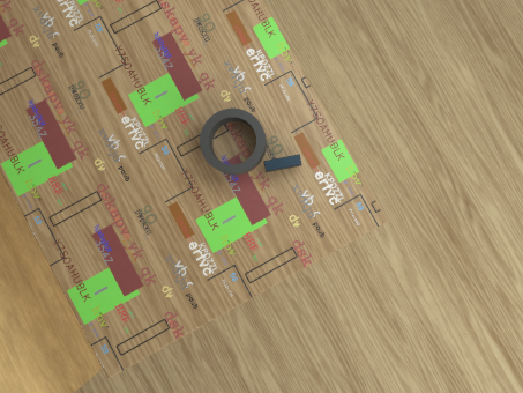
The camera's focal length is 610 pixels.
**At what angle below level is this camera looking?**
Approx. 87 deg

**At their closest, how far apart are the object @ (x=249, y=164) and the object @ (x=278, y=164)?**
Approx. 6mm

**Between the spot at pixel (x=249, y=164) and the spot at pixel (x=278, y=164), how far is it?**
Approx. 46mm

